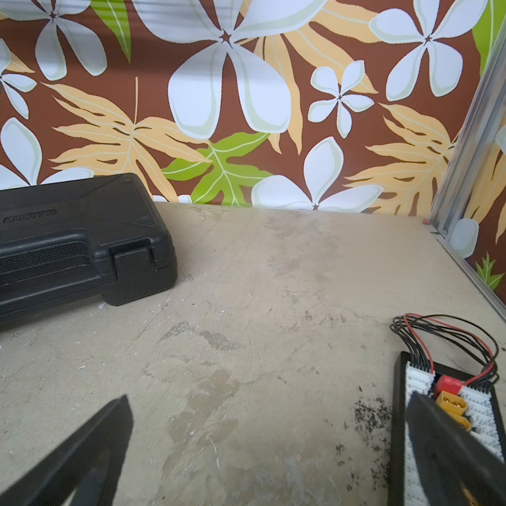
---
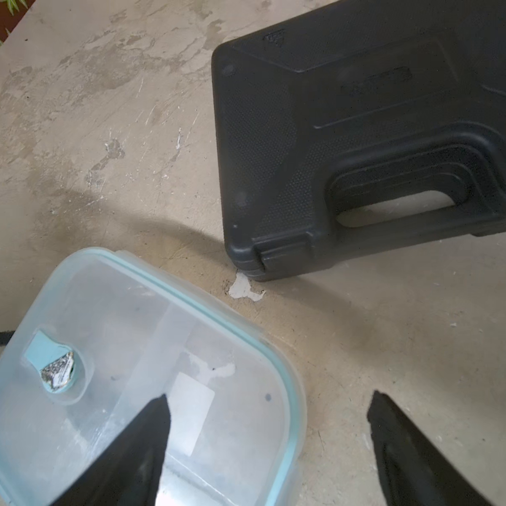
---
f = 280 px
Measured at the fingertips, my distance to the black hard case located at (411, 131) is 16.6 centimeters.
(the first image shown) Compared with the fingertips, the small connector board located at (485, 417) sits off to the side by 14.8 centimeters to the right.
